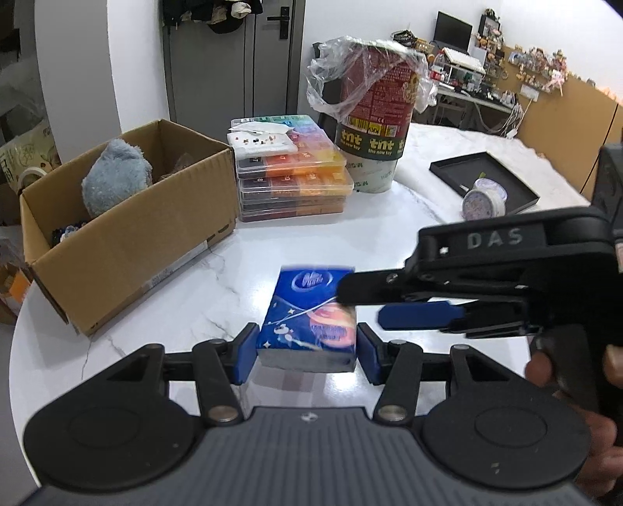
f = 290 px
Measured from the camera, the point at (277, 265) is 29 cm away.
In the depth comparison of the point at (438, 137) and the point at (486, 262), the closer one is the point at (486, 262).
The distance from the camera to the point at (109, 266) is 19 cm.
Seen from the camera, of the point at (119, 56) and the point at (451, 77) the further one is the point at (451, 77).
The Euclidean distance from the point at (285, 96) to the point at (486, 262) measures 183 cm.
Along the camera's viewing axis, the point at (285, 96) is 159 cm out.
The 3D distance between the point at (109, 266) and the point at (277, 265) comes to 16 cm.
